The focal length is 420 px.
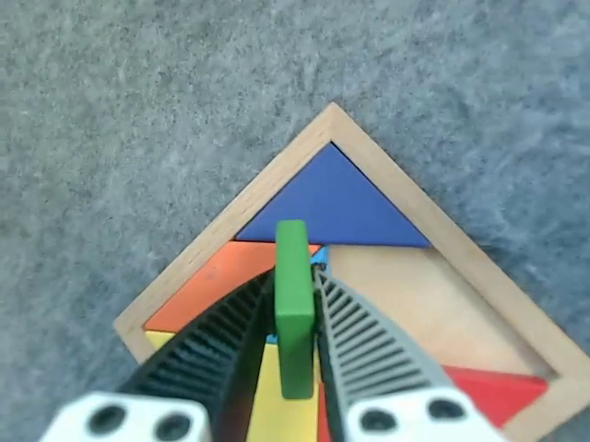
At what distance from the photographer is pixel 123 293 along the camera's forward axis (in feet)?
0.575

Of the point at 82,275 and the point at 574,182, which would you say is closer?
the point at 574,182

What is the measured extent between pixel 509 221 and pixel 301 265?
0.069 metres

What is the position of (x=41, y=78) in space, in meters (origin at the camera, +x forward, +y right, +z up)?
(0.191, -0.116, 0.066)

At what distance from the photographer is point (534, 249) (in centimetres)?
13.0

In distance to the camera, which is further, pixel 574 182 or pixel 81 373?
pixel 81 373

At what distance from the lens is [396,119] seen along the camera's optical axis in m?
0.145

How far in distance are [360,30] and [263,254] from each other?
0.087m

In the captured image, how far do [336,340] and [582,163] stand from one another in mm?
95

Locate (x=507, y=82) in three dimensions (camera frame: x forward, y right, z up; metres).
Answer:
(0.133, 0.068, 0.044)

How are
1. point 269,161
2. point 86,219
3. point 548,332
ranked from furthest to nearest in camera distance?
point 86,219 > point 269,161 > point 548,332

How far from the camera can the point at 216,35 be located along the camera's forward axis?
0.545 feet

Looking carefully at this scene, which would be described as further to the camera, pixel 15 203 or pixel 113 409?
pixel 15 203

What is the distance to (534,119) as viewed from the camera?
0.131 m

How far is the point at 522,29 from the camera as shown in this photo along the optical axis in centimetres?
13.2

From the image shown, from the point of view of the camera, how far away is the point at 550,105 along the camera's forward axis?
12.9 centimetres

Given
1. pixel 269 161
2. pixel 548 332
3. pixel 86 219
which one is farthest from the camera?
pixel 86 219

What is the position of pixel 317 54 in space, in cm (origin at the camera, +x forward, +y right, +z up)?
(15.4, 0.8, 6.2)

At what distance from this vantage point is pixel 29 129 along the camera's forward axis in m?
0.192

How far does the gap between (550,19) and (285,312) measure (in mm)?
122

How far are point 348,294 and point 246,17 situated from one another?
11.6 cm

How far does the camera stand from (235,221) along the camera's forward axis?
0.496 feet

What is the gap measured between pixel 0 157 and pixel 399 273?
0.623 feet
